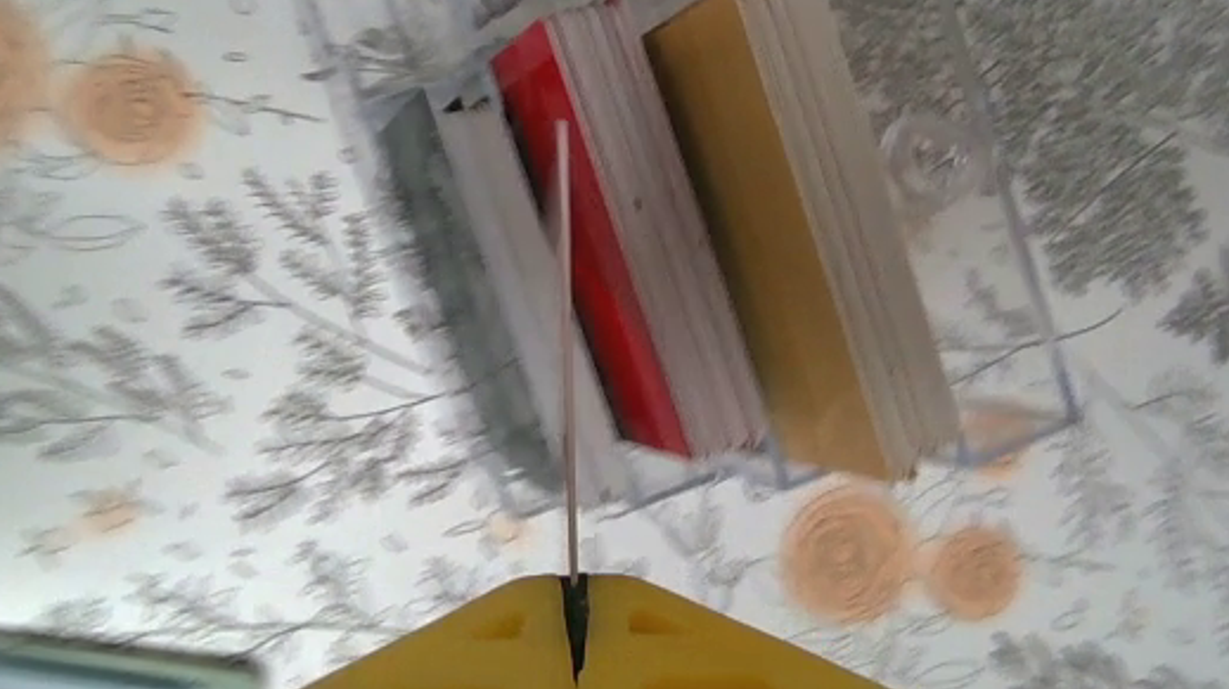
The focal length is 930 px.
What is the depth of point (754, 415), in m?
0.169
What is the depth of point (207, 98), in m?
0.225
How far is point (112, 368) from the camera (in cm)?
22.3
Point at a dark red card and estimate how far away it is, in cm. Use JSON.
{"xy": [526, 69], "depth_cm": 17.3}
